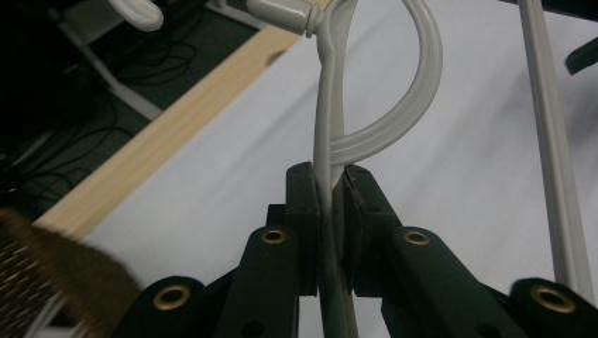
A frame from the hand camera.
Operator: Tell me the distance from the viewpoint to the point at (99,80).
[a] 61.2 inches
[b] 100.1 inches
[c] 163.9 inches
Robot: a
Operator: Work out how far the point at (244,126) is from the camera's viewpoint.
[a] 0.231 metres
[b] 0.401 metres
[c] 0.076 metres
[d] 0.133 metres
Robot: b
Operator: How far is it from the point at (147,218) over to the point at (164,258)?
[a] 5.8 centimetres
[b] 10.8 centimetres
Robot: a
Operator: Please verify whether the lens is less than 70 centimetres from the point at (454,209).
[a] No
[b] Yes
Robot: b
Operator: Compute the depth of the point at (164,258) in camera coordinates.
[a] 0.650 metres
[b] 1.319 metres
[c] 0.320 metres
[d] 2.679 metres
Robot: c
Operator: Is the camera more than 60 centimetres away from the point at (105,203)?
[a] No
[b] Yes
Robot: a
